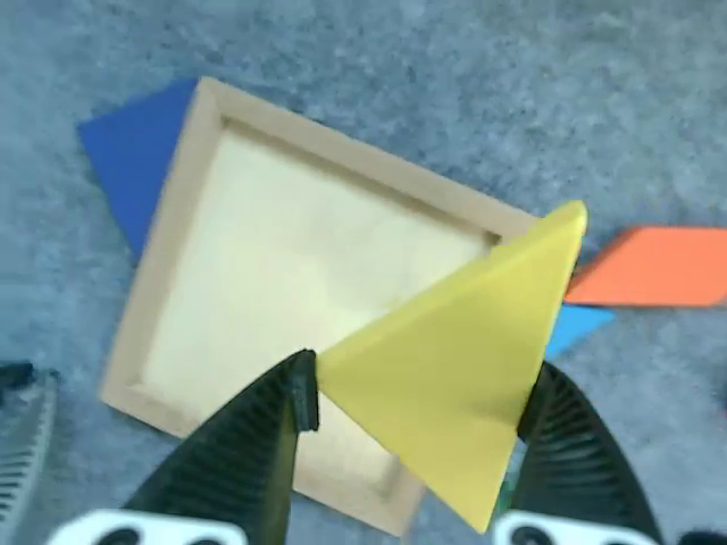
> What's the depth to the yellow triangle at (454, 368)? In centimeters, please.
Approximately 10.6 centimeters
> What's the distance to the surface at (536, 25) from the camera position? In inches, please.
Approximately 6.6 inches
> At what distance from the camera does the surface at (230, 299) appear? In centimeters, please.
Approximately 18.6 centimeters
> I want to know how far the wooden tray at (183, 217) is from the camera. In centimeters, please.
Approximately 17.7 centimeters
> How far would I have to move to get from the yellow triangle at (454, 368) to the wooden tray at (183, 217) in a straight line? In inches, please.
Approximately 4.6 inches
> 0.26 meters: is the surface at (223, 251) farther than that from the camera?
No
